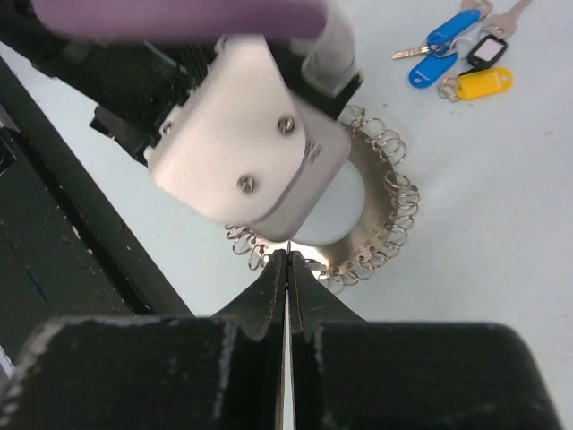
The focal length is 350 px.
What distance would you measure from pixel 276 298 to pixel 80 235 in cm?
31.0

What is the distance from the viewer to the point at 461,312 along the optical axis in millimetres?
270

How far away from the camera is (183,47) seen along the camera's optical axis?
0.14 m

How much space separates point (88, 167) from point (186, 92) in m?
0.26

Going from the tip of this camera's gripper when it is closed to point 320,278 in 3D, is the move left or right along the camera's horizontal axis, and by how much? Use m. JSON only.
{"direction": "right", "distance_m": 0.026}

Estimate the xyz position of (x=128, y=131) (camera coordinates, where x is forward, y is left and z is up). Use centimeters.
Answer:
(15.2, 7.1, 3.8)

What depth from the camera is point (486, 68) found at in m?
0.29

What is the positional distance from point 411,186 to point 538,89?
13.5cm

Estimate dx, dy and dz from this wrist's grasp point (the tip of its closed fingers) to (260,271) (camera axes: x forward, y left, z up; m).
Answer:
(0.150, 0.025, -0.030)

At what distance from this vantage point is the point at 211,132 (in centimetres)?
9.6

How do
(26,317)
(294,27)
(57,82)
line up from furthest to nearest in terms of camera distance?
(57,82), (26,317), (294,27)

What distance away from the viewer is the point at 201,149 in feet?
0.32

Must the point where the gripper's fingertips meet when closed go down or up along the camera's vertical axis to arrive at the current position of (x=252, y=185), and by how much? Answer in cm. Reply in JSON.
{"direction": "up", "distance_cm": 2.6}

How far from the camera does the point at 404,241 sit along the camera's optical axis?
28.5cm

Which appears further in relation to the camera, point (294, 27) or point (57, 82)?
point (57, 82)

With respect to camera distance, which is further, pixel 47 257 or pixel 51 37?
pixel 47 257

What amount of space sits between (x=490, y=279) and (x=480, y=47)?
0.19 meters

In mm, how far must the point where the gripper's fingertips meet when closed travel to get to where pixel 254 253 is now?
157

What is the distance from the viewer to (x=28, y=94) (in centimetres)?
37.3

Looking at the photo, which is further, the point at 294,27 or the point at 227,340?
the point at 294,27

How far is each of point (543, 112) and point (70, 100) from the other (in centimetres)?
44.5

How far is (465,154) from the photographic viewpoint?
0.29 metres

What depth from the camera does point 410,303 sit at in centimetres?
27.7

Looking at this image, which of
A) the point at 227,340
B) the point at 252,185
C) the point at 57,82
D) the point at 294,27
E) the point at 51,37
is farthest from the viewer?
the point at 57,82

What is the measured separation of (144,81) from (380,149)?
20.7 centimetres

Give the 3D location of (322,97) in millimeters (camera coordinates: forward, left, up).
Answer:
(105, -10, 36)

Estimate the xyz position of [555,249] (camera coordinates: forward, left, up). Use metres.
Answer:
(0.268, -0.205, -0.025)
